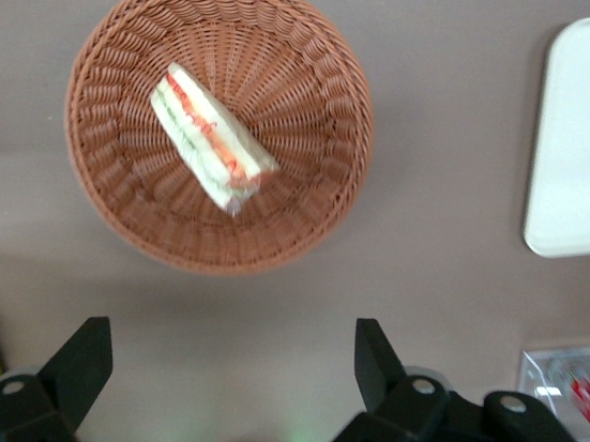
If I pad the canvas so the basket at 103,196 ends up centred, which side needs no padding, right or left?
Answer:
right
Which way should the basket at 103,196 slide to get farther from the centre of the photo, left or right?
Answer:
left
